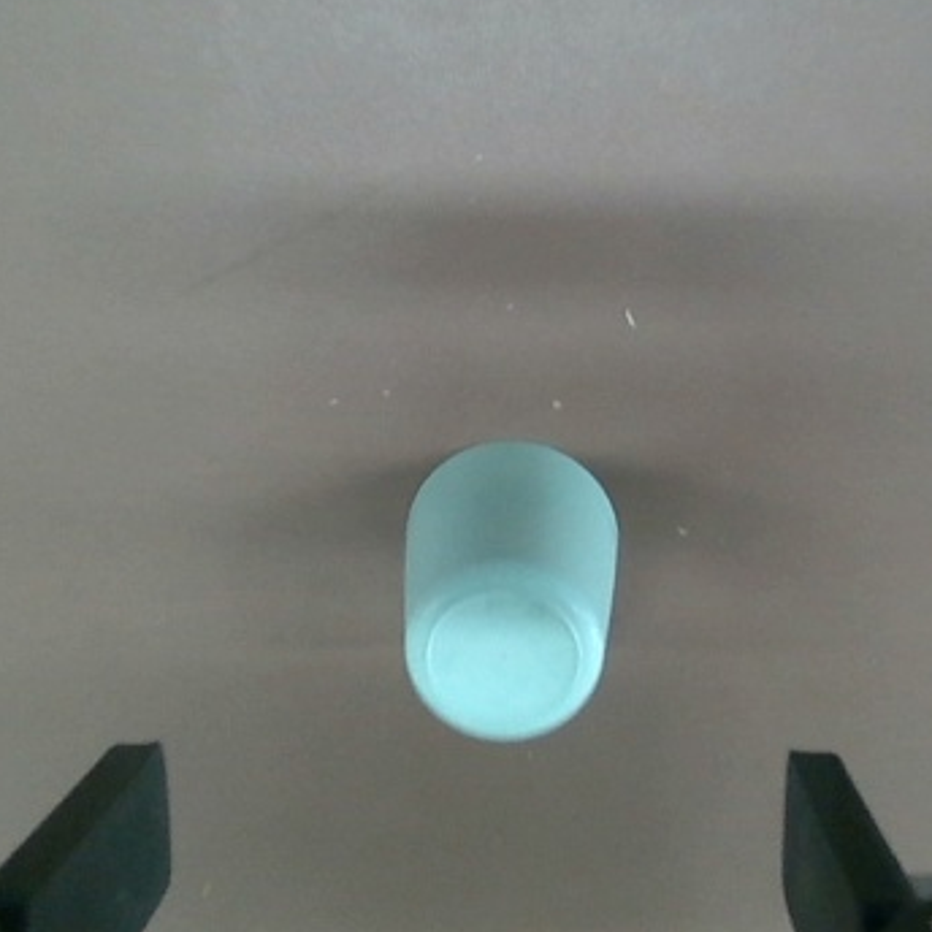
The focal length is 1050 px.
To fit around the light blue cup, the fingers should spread 2.5 inches.
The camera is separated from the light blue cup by 12.3 inches.
